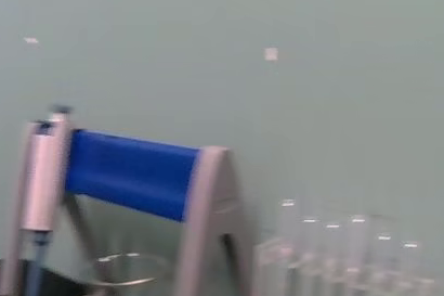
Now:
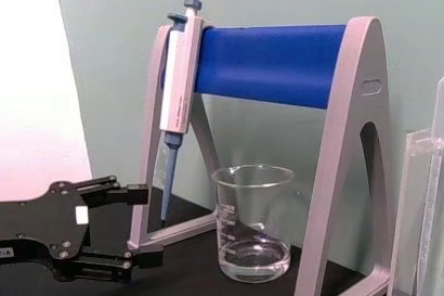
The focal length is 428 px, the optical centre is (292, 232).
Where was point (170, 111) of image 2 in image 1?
[35, 209]
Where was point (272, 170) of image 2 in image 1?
[148, 260]
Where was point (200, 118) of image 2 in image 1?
[73, 207]
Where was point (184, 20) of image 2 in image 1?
[51, 124]
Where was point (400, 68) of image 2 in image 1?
[257, 177]
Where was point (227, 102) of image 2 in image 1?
hidden
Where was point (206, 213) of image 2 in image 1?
[80, 294]
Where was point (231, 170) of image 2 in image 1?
[106, 260]
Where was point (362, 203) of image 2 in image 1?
[231, 290]
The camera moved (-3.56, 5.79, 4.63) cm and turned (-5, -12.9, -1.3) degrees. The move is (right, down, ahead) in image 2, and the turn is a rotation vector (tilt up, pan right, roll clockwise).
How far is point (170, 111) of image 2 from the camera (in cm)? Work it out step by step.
In image 1: (35, 209)
Lens distortion: small
Corrected for the turn = (35, 209) rotated by (5, 12.9, 1.3) degrees = (152, 171)
Disparity in y = 171 - 111 = 60 px
Pixels from centre = 171 - 232 = -61 px
Depth = (focal length · move down - pixels from centre · move ahead) / disparity = (428 · 5.79 - (-61) · 4.63) / 60 = (2478.12 - (-282.43)) / 60 = 2760.55 / 60 = 46.0 cm
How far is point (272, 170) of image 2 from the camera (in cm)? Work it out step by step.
In image 1: (148, 260)
Lens distortion: small
Corrected for the turn = (148, 260) rotated by (5, 12.9, 1.3) degrees = (249, 220)
Disparity in y = 220 - 170 = 50 px
Pixels from centre = 220 - 232 = -12 px
Depth = (focal length · move down - pixels from centre · move ahead) / disparity = (428 · 5.79 - (-12) · 4.63) / 50 = (2478.12 - (-55.56)) / 50 = 2533.68 / 50 = 50.7 cm
